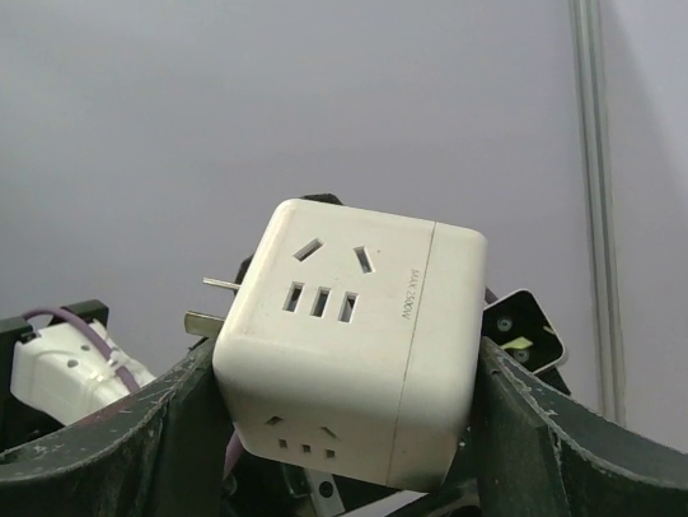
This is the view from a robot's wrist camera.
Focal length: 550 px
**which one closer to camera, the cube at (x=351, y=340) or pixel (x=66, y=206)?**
cube at (x=351, y=340)

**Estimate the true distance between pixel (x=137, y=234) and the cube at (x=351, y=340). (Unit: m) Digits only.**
0.705

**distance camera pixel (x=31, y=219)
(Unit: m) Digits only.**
0.736

